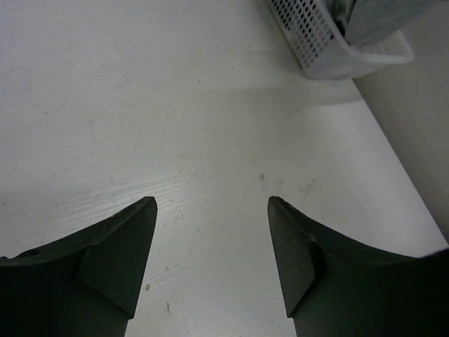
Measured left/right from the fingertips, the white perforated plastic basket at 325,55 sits 7.2 in to the right.
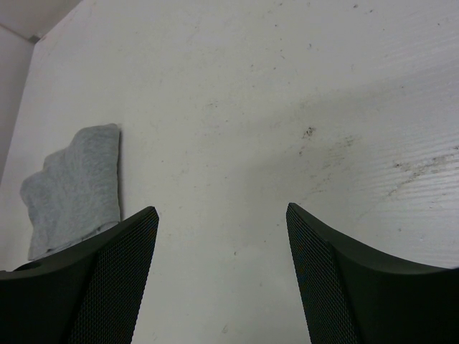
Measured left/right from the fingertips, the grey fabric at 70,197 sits 8.2 in to the left.
